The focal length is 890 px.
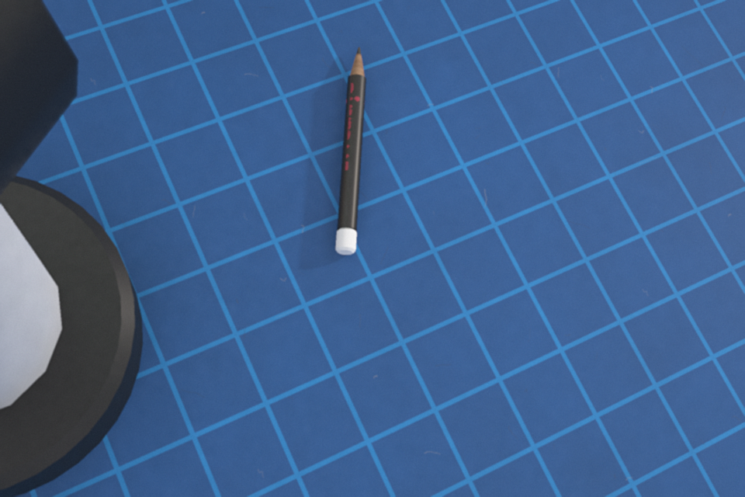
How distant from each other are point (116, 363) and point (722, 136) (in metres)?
0.280

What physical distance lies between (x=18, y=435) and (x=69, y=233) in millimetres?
70

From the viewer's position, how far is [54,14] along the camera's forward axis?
0.377m

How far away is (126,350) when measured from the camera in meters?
0.305

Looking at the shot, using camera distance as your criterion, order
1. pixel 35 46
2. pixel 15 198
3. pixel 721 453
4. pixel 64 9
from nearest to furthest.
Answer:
pixel 35 46
pixel 15 198
pixel 721 453
pixel 64 9

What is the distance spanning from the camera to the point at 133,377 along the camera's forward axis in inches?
12.75

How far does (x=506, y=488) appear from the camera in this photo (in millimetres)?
340

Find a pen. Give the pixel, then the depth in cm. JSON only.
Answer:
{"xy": [351, 159], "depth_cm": 36.6}

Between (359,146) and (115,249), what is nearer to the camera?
(115,249)

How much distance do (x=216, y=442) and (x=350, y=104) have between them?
0.148 m

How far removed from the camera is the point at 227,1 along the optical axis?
0.391 meters

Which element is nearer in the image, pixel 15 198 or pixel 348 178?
pixel 15 198

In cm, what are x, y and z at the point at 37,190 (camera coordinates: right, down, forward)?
(-11.9, -2.1, 31.6)

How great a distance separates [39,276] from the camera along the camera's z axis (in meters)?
0.275

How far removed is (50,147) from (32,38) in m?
0.206

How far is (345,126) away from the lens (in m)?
0.373

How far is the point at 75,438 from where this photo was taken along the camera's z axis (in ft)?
0.962

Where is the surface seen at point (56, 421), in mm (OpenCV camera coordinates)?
(-104, 57, 292)
